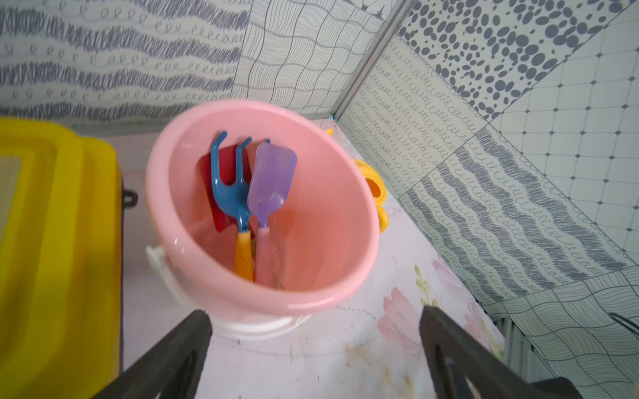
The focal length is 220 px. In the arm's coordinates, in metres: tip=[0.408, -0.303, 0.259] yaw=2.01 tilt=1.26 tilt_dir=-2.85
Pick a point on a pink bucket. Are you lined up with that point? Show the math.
Pink bucket: pixel (277, 300)
Going straight down, the gripper lands at: (225, 381)
Error right in the image: about -0.002 m
Error up in the image: about 0.025 m
Image right, in the arm's axes = (cos(yaw), sin(yaw)) = (cos(2.01), sin(2.01)) = (-0.425, 0.905)
Image up, in the arm's axes = (-sin(yaw), cos(yaw)) = (-0.905, -0.425)
Move = error right * image right + error up * image up = -0.002 * (-0.425, 0.905) + 0.025 * (-0.905, -0.425) = (-0.022, -0.012) m
Target = tip + move = (0.408, -0.303) + (-0.022, -0.012) = (0.386, -0.315) m
Distance to move = sqrt((-0.022)^2 + (-0.012)^2) = 0.025 m
Lined up (within 0.02 m)? 0.025 >= 0.02, so no
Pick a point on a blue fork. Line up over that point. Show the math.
Blue fork: pixel (231, 190)
Going straight down, the gripper lands at: (225, 381)
Error right in the image: about -0.052 m (measured parallel to the ground, though from here the point appears right of the landing spot)
Error up in the image: about 0.152 m
Image right, in the arm's axes = (cos(yaw), sin(yaw)) = (cos(2.01), sin(2.01)) = (-0.425, 0.905)
Image up, in the arm's axes = (-sin(yaw), cos(yaw)) = (-0.905, -0.425)
Move = error right * image right + error up * image up = -0.052 * (-0.425, 0.905) + 0.152 * (-0.905, -0.425) = (-0.115, -0.112) m
Target = tip + move = (0.408, -0.303) + (-0.115, -0.112) = (0.293, -0.415) m
Distance to move = sqrt((-0.115)^2 + (-0.112)^2) = 0.161 m
Lined up before the move (within 0.02 m)? 0.161 >= 0.02, so no
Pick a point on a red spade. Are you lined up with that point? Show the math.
Red spade: pixel (224, 162)
Going straight down, the gripper lands at: (225, 381)
Error right in the image: about -0.069 m
Error up in the image: about 0.173 m
Image right, in the arm's axes = (cos(yaw), sin(yaw)) = (cos(2.01), sin(2.01)) = (-0.425, 0.905)
Image up, in the arm's axes = (-sin(yaw), cos(yaw)) = (-0.905, -0.425)
Move = error right * image right + error up * image up = -0.069 * (-0.425, 0.905) + 0.173 * (-0.905, -0.425) = (-0.127, -0.136) m
Target = tip + move = (0.408, -0.303) + (-0.127, -0.136) = (0.281, -0.439) m
Distance to move = sqrt((-0.127)^2 + (-0.136)^2) = 0.186 m
Lined up (within 0.02 m)? 0.186 >= 0.02, so no
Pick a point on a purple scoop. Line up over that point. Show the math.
Purple scoop: pixel (272, 172)
Going straight down, the gripper lands at: (225, 381)
Error right in the image: about -0.013 m (measured parallel to the ground, though from here the point appears right of the landing spot)
Error up in the image: about 0.182 m
Image right, in the arm's axes = (cos(yaw), sin(yaw)) = (cos(2.01), sin(2.01)) = (-0.425, 0.905)
Image up, in the arm's axes = (-sin(yaw), cos(yaw)) = (-0.905, -0.425)
Move = error right * image right + error up * image up = -0.013 * (-0.425, 0.905) + 0.182 * (-0.905, -0.425) = (-0.159, -0.089) m
Target = tip + move = (0.408, -0.303) + (-0.159, -0.089) = (0.249, -0.392) m
Distance to move = sqrt((-0.159)^2 + (-0.089)^2) = 0.182 m
Lined up before the move (within 0.02 m)? 0.182 >= 0.02, so no
